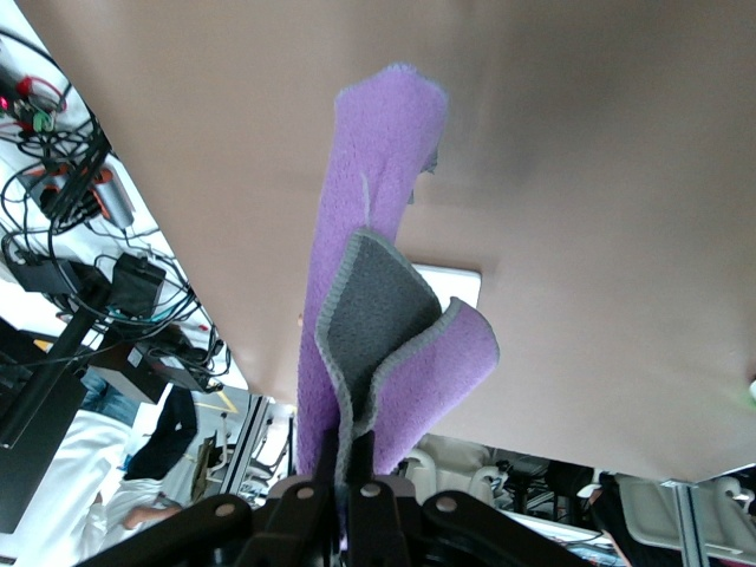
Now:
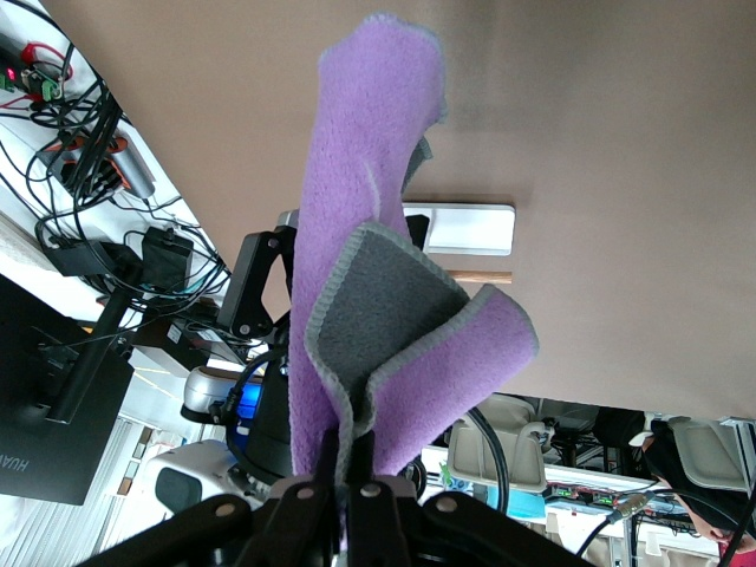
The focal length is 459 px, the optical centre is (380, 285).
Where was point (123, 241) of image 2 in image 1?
[93, 263]
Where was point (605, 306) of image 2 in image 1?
[560, 368]
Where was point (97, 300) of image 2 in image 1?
[58, 315]
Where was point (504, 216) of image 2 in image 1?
[471, 281]
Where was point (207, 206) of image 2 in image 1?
[185, 241]
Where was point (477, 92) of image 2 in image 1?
[454, 173]
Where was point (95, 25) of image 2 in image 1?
[97, 71]
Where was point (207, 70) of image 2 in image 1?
[201, 122]
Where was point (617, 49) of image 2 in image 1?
[579, 153]
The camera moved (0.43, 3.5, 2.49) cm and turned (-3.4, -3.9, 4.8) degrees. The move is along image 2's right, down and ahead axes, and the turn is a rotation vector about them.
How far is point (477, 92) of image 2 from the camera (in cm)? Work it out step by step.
Same point in image 1: (454, 173)
Lens distortion: small
With the camera's turn undone = (454, 173) rotated by (3.4, 3.9, -4.8) degrees = (477, 135)
Disparity in y = 135 - 92 = 43 px
Pixels from centre = 135 - 285 = -150 px
Depth = (focal length × move down - pixels from centre × move ahead) / disparity = (459 × 3.5 - (-150) × 2.49) / 43 = (1606.5 - (-373.5)) / 43 = 1980 / 43 = 46.0 cm
